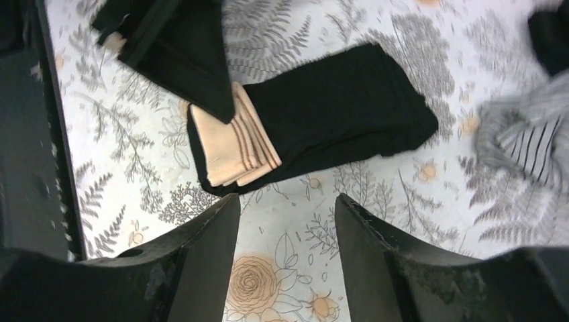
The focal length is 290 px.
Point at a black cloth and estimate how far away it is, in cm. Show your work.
Location: (344, 113)
Edge pixels: (296, 68), (323, 169)
Size in pixels = sqrt((323 - 296)^2 + (169 - 68)^2) = 105 px
Real size ≈ 8.6 cm
Depth = focal length * real size / size in pixels = 290 * 8.6 / 105 = 23.8 cm
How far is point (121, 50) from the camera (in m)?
0.157
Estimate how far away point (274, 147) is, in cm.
21.1
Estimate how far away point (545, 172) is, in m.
0.218
